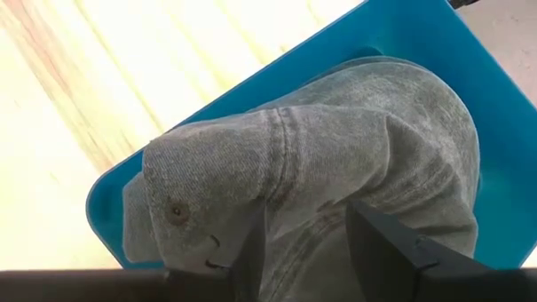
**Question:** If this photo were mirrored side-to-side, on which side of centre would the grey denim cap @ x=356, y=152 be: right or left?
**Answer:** left

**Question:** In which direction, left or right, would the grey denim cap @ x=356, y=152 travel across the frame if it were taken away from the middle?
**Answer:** right

